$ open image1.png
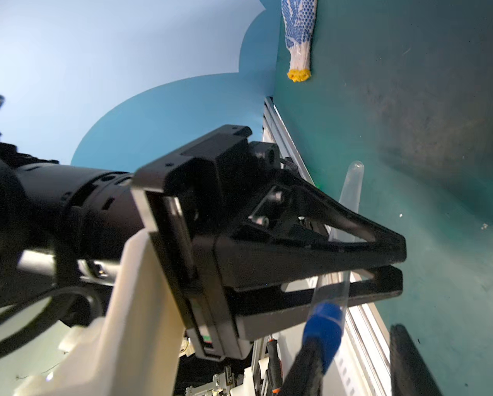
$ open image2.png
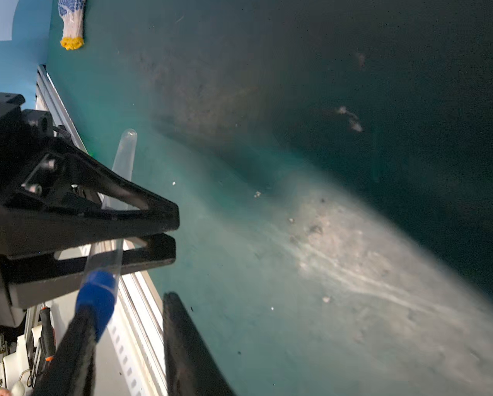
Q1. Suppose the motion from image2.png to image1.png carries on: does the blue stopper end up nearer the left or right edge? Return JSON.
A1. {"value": "right"}

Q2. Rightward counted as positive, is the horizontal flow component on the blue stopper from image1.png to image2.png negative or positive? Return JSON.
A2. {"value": "negative"}

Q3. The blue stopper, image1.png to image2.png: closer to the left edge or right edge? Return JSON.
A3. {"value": "left edge"}

